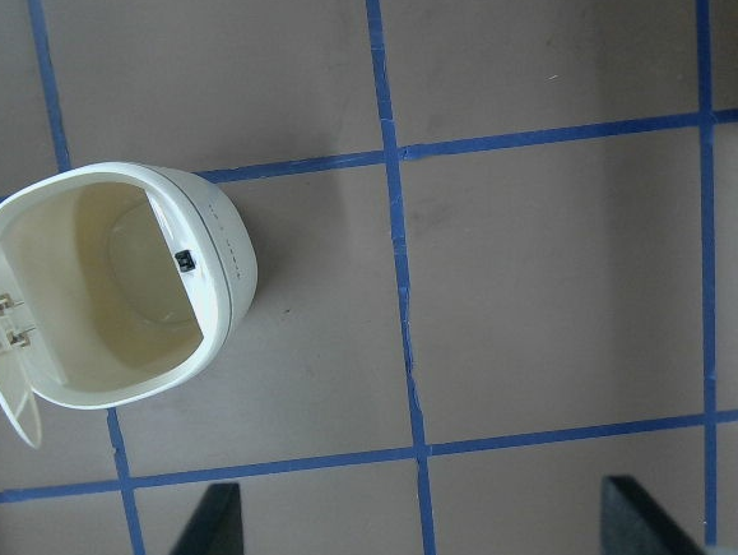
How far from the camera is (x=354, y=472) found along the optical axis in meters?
0.490

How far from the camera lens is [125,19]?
42.6cm

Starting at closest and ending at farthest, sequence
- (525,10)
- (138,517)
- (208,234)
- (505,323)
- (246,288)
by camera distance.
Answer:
(208,234) < (246,288) < (525,10) < (505,323) < (138,517)

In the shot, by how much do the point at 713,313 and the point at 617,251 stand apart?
0.310 ft

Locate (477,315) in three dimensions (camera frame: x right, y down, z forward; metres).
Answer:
(0.086, 0.030, 0.465)

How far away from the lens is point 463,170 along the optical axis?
445 millimetres

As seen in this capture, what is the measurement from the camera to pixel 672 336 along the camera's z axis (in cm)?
46.8

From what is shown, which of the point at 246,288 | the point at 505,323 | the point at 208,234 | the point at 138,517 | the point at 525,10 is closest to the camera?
the point at 208,234

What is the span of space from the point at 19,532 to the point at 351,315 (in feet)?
1.113

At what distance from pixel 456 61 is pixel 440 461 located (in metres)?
0.316

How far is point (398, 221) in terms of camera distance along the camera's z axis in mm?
452

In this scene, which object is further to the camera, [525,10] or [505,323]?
[505,323]

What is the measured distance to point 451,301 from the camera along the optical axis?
464 mm

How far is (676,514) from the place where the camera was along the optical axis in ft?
1.629

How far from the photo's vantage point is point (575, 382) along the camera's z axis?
0.475 metres

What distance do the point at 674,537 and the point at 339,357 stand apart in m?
0.368

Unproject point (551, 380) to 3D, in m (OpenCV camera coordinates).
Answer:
(0.148, 0.084, 0.475)

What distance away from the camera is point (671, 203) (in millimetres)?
448

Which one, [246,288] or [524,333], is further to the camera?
[524,333]

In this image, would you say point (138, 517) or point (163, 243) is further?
point (138, 517)

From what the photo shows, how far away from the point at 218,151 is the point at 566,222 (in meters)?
0.270

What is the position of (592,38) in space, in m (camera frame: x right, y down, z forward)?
(0.163, -0.175, 0.427)

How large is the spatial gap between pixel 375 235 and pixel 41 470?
0.337 metres
